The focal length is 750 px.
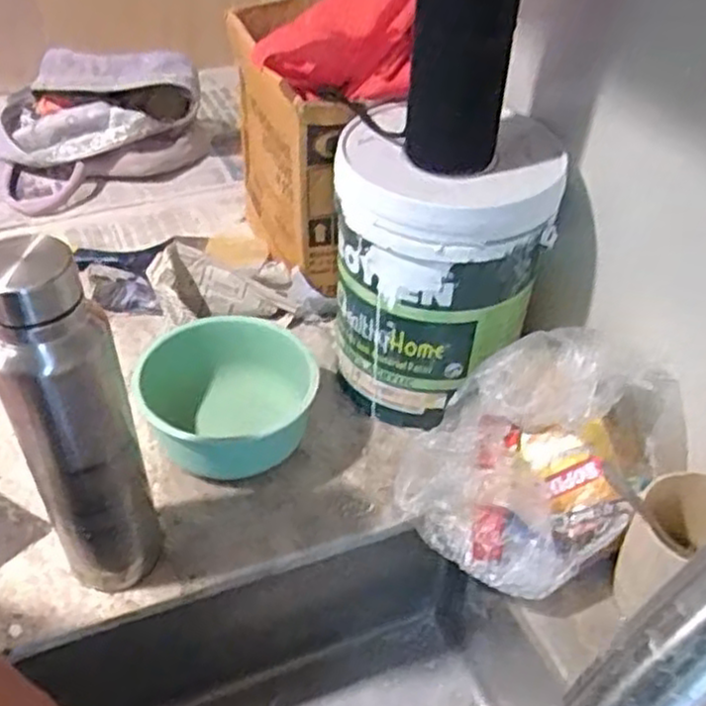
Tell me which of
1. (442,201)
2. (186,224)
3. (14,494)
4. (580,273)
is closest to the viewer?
(442,201)

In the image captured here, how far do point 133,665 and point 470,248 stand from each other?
47.6cm

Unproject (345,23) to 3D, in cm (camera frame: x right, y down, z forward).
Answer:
(-0.7, -27.7, 65.1)

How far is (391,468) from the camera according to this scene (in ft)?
2.132

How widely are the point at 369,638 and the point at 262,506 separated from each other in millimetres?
221

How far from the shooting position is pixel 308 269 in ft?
2.489

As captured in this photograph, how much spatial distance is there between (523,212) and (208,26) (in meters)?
0.758

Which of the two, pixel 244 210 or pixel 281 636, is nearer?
pixel 281 636

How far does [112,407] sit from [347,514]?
22.4 centimetres

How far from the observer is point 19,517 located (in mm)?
587

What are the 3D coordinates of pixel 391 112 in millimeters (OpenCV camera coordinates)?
(31, -195, 626)

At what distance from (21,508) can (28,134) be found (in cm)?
54.6

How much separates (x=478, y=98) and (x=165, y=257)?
0.321 m

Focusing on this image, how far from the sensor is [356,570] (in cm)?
72.6

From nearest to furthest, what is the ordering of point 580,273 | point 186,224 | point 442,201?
point 442,201 < point 580,273 < point 186,224

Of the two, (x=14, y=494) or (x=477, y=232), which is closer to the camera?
(x=477, y=232)

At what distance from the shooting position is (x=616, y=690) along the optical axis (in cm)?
15.2

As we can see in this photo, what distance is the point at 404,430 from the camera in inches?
26.38

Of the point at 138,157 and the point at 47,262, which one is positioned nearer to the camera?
the point at 47,262

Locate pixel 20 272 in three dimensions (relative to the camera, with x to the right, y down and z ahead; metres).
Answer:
(-0.170, -0.041, 0.382)

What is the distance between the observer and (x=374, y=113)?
635mm

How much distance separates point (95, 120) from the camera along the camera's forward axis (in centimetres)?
91.2

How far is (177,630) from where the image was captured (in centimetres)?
68.4
